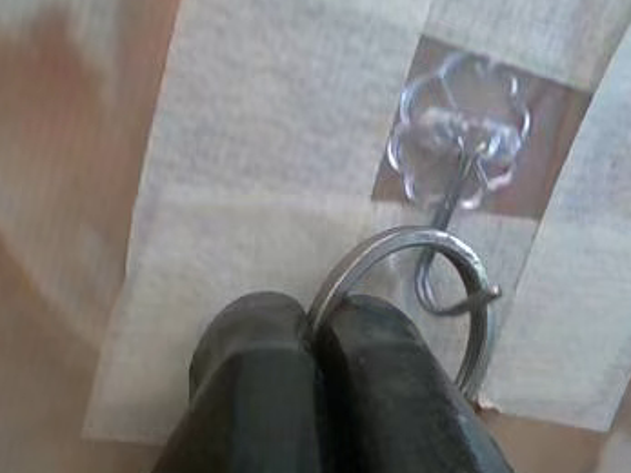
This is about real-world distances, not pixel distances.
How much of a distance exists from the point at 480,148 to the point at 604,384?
6.2 cm

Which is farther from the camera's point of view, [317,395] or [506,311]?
[506,311]

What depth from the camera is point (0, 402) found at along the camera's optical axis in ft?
0.32

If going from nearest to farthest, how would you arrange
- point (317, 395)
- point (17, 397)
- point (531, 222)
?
1. point (317, 395)
2. point (17, 397)
3. point (531, 222)

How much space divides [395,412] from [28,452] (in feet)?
0.20

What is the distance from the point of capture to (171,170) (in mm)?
97

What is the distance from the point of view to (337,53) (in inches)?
3.97

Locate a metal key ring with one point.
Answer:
(400, 284)

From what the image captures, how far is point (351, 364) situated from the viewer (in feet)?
0.28

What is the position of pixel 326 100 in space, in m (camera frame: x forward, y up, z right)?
(0.102, 0.019, 0.001)

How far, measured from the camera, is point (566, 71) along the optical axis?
0.386 feet

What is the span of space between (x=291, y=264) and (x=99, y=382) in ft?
0.11

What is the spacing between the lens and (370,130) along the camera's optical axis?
0.11 meters

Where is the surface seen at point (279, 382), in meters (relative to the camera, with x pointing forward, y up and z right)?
(0.075, -0.015, -0.004)

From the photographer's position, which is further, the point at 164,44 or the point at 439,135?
the point at 439,135

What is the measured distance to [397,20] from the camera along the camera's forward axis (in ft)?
0.34

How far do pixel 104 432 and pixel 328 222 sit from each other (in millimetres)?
45

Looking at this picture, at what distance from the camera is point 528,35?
113 millimetres
